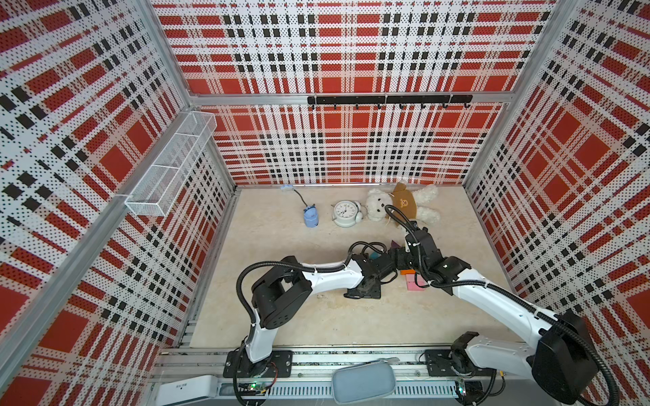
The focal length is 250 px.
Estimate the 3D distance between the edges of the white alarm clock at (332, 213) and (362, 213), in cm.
13.0
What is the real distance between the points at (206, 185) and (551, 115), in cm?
128.2
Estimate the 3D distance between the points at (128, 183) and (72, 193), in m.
0.126
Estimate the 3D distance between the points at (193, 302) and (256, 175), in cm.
62.1
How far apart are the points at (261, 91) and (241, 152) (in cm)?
32.0
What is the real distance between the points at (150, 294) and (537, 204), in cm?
126.4
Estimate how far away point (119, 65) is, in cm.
64.4
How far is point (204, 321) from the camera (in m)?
0.835
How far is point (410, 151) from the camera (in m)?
1.153
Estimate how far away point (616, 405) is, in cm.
35.6
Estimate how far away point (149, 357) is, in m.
0.730
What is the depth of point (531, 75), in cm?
83.5
